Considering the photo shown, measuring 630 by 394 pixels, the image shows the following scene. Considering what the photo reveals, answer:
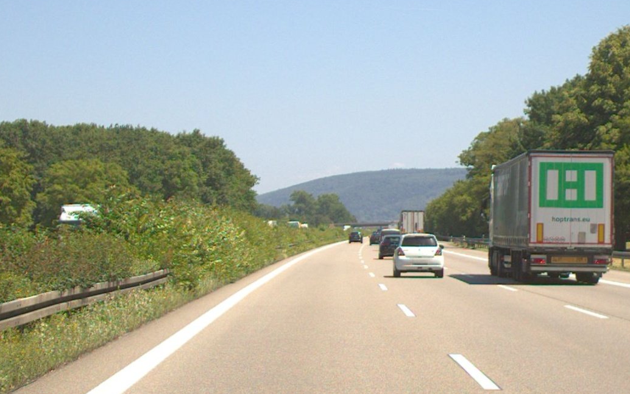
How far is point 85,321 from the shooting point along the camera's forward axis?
2716 centimetres

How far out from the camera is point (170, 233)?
4373 centimetres

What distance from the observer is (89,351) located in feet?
79.6

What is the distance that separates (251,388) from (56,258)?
29.6 feet

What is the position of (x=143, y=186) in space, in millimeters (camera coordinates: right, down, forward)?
(-3932, -243, 47991)

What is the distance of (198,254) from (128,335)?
1894 centimetres

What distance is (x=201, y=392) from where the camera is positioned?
63.1ft

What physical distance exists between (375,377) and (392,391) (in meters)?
1.93

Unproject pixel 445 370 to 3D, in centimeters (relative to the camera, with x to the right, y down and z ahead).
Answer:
(143, 188, 2276)

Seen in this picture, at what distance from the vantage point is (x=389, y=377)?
2157 cm

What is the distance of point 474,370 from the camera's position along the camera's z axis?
22.8m

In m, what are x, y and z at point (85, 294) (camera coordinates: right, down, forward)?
(-3.15, 1.33, 28.74)

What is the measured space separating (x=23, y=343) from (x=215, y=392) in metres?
2.57

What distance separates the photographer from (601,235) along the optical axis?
200 ft

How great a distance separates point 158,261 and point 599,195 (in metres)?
23.6

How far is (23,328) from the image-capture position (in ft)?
72.1

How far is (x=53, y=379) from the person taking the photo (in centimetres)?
2070
